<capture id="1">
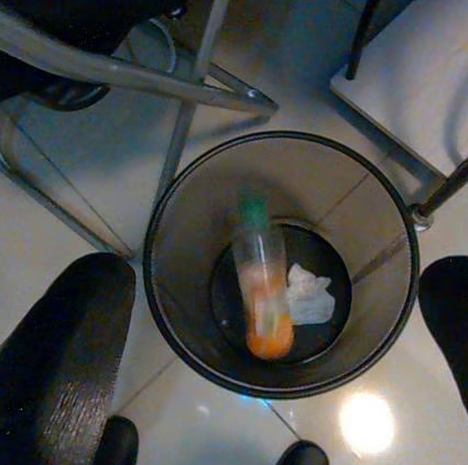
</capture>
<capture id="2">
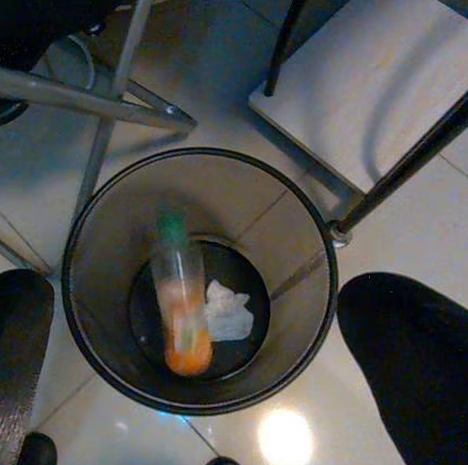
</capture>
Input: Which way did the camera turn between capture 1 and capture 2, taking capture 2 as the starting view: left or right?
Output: Left.
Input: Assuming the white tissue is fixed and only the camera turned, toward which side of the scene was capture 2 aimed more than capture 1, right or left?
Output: Right.
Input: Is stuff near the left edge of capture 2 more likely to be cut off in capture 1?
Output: No.
